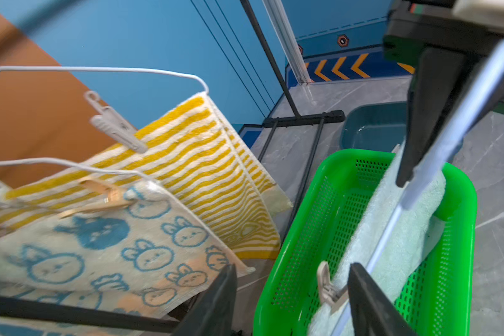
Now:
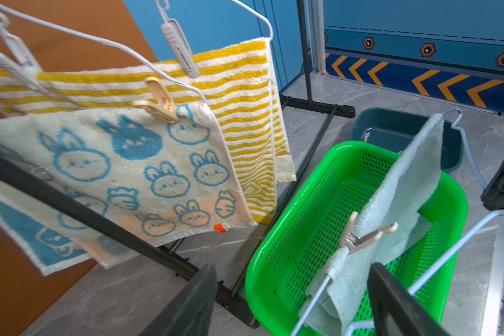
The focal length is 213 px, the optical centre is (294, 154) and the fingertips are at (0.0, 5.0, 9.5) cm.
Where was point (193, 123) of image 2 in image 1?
[148, 200]
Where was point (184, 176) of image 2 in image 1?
[164, 245]
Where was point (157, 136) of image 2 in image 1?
[120, 220]
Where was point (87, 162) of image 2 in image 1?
[59, 266]
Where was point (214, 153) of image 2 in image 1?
[183, 218]
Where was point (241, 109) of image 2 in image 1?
[203, 164]
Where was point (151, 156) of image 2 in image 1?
[123, 239]
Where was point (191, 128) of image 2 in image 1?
[150, 204]
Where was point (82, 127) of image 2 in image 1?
[43, 237]
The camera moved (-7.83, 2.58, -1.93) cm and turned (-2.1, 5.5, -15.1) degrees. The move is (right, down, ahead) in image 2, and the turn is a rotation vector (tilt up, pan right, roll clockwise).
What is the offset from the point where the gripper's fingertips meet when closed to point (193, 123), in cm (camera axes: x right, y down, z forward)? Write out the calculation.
Same point in image 1: (148, 200)
Lens distortion: small
With the camera's turn undone = (148, 200) rotated by (2.1, -5.5, 15.1) degrees = (110, 150)
Shift in x = 110 − 193 = -83 px
Pixels from centre = 110 − 294 = -184 px
Depth = (focal length × move right − pixels from centre × move ahead) / shift = (213 × (-7.83) − (-184) × (-1.93)) / (-83) = (-1667.79 − 355.12) / (-83) = -2022.91 / (-83) = 24.4 cm
Right of the camera ≈ -11.5 cm
Down from the camera ≈ -3.3 cm
Offset = (right, down, depth) − fingertips = (-11.5, -3.3, 24.4) − (0.0, 5.0, 9.5) = (-11.5, -8.3, 14.9) cm
Would the fingertips close on that exact spot? no
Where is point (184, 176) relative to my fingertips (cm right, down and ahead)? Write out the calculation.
Same point in image 1: (164, 245)
Lens distortion: small
With the camera's turn undone = (164, 245) rotated by (2.1, -5.5, 15.1) degrees = (116, 200)
Shift in x = 116 − 184 = -68 px
Pixels from centre = 116 − 294 = -178 px
Depth = (focal length × move right − pixels from centre × move ahead) / shift = (213 × (-7.83) − (-178) × (-1.93)) / (-68) = (-1667.79 − 343.54) / (-68) = -2011.33 / (-68) = 29.6 cm
Right of the camera ≈ -15.2 cm
Down from the camera ≈ 2.8 cm
Offset = (right, down, depth) − fingertips = (-15.2, 2.8, 29.6) − (0.0, 5.0, 9.5) = (-15.2, -2.2, 20.1) cm
Would the fingertips close on that exact spot? no
